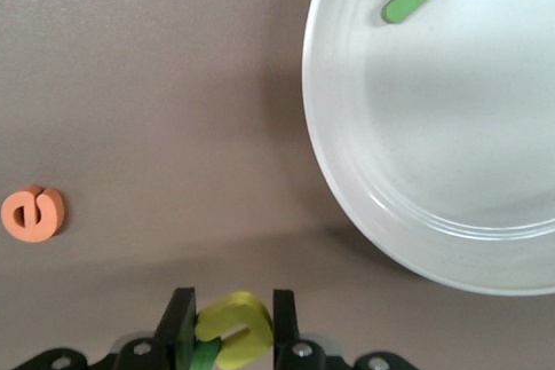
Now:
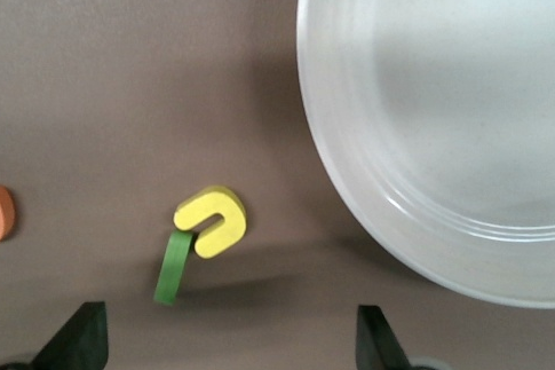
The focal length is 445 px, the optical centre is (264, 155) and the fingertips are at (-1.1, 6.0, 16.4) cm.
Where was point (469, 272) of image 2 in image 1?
[445, 264]
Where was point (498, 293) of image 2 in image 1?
[468, 283]
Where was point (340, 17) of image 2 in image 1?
[338, 53]
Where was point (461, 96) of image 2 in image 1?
[438, 117]
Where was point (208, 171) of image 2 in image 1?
[223, 171]
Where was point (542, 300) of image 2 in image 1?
[505, 289]
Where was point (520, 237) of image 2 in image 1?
[489, 236]
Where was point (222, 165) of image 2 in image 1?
[234, 166]
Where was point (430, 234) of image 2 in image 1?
[412, 232]
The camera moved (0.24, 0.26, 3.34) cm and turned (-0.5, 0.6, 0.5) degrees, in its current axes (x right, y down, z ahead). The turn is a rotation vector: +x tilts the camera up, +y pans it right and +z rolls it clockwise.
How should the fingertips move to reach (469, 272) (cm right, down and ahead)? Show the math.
Match in image 1: (445, 264)
Lens distortion: small
Without the rotation = (445, 264) rotated by (0.5, -0.6, -0.5) degrees = (440, 258)
Disparity in x = 440 - 469 = -29 px
Pixels from centre = 440 - 264 = 176 px
Depth = (focal length * move right - pixels from centre * move ahead) / disparity = (445 * 0.24 - 176 * 3.34) / (-29) = (106.8 - 587.84) / (-29) = -481.04 / (-29) = 16.6 cm
Right of the camera = (x - centre x) * depth / focal length = (469 - 264) * 16.6 / 445 = 7.6 cm
Down from the camera = (y - centre y) * depth / focal length = (272 - 155) * 16.6 / 445 = 4.4 cm
From the fingertips = (right, down, depth) - fingertips = (7.6, 4.4, 16.6) - (-1.1, 6.0, 16.4) = (8.7, -1.6, 0.2) cm
Is that point where the fingertips would close? no
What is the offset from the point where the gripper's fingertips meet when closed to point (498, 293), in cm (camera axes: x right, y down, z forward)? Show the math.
Match in image 1: (468, 283)
Lens distortion: small
Without the rotation = (468, 283) rotated by (0.5, -0.6, -0.5) degrees = (463, 276)
Disparity in x = 463 - 498 = -35 px
Pixels from centre = 463 - 264 = 199 px
Depth = (focal length * move right - pixels from centre * move ahead) / disparity = (445 * 0.24 - 199 * 3.34) / (-35) = (106.8 - 664.66) / (-35) = -557.86 / (-35) = 15.9 cm
Right of the camera = (x - centre x) * depth / focal length = (498 - 264) * 15.9 / 445 = 8.4 cm
Down from the camera = (y - centre y) * depth / focal length = (293 - 155) * 15.9 / 445 = 4.9 cm
From the fingertips = (right, down, depth) - fingertips = (8.4, 4.9, 15.9) - (-1.1, 6.0, 16.4) = (9.5, -1.1, -0.5) cm
Is that point where the fingertips would close? no
